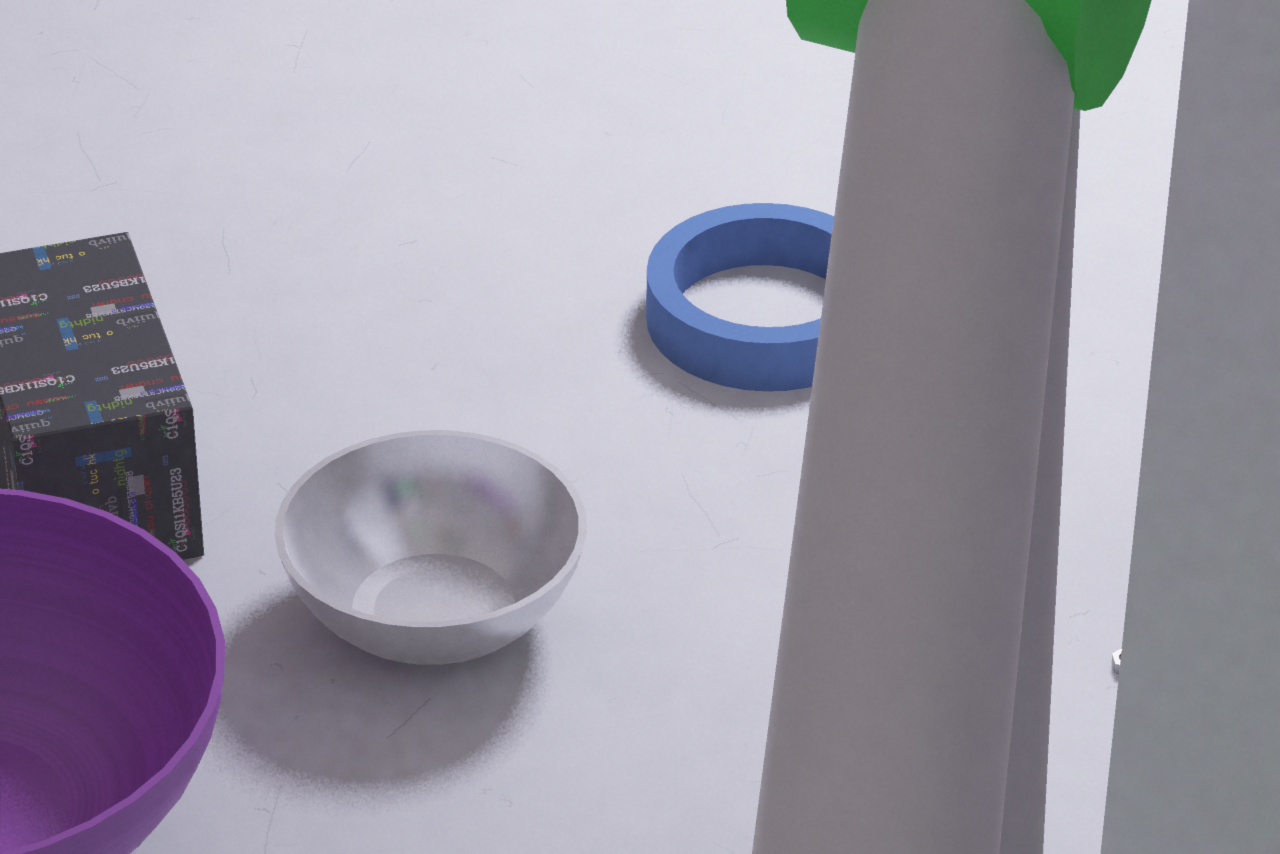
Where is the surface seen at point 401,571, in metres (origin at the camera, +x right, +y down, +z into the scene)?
(-0.090, 0.054, 1.536)

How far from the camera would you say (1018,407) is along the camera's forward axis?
81.5 cm

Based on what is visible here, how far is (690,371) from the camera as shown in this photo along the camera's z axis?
1640 mm

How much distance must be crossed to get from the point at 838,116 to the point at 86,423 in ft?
1.425

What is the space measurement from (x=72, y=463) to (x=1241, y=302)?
52.1cm

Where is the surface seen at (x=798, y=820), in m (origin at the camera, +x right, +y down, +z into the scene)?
(0.030, 0.074, 0.770)

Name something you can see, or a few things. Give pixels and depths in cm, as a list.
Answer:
- box (95, 390): 151.2 cm

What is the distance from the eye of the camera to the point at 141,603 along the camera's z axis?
145.5cm

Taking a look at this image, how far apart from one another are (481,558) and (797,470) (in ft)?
0.446

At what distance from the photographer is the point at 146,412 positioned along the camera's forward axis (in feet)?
4.927

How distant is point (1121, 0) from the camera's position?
0.877 meters

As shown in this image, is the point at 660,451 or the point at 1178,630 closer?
the point at 1178,630

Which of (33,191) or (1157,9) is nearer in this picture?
(33,191)

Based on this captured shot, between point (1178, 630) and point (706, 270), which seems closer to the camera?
point (1178, 630)

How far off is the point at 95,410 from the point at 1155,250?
471 mm

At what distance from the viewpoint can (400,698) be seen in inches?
58.48

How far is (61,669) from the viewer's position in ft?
4.822

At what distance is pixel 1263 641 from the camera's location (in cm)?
120.2
